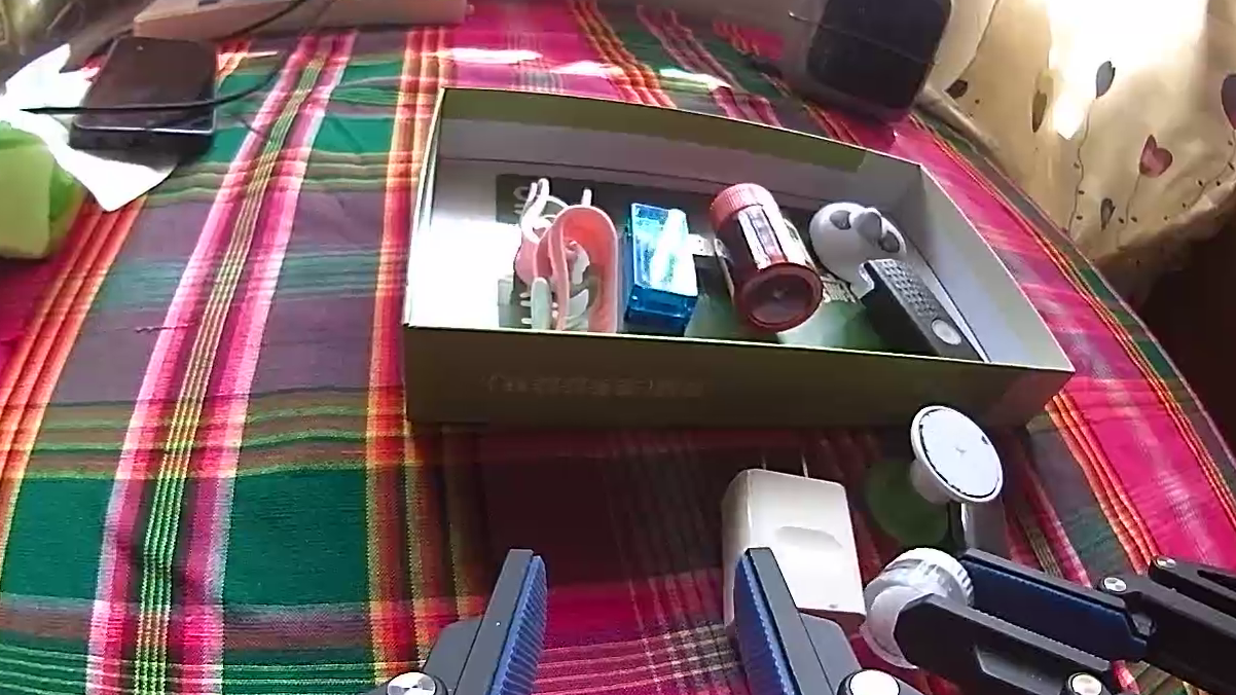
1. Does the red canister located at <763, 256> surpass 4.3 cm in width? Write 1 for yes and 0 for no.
0
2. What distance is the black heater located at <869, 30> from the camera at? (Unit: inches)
roughly 15.0 in
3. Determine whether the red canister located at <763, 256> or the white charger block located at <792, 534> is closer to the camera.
the white charger block
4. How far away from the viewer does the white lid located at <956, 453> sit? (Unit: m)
roughly 0.165 m
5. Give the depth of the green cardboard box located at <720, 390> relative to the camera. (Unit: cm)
roughly 17.5 cm
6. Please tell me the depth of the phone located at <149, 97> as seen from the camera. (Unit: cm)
roughly 21.6 cm
